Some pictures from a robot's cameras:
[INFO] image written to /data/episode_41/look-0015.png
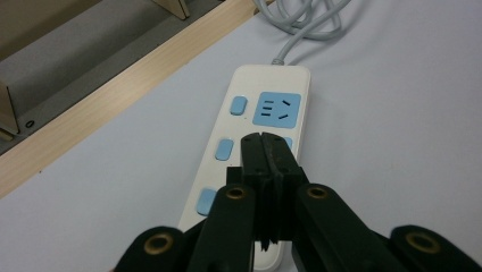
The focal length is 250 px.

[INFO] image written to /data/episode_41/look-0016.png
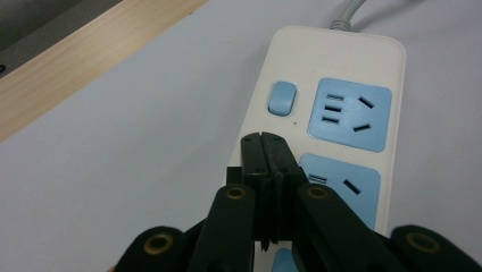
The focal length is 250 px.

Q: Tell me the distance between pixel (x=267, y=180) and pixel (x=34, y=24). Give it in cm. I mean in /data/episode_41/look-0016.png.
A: 178.7 cm
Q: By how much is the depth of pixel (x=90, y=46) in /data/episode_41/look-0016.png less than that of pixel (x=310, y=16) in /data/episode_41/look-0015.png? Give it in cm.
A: 6.0 cm
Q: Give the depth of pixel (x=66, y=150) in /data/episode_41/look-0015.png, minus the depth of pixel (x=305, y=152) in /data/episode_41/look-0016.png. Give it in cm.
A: 18.7 cm
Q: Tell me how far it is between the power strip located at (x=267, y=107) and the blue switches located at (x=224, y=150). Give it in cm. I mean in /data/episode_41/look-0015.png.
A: 5.1 cm
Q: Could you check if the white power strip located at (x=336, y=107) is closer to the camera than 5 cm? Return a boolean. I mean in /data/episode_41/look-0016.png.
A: false
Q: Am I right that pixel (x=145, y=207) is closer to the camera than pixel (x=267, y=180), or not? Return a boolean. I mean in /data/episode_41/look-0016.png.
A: false
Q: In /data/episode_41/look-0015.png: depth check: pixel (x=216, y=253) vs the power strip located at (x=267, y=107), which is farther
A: the power strip located at (x=267, y=107)
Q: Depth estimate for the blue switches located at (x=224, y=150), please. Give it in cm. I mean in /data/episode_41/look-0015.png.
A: 19.2 cm
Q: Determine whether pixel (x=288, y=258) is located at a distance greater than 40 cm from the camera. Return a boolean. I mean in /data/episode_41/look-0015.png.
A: false
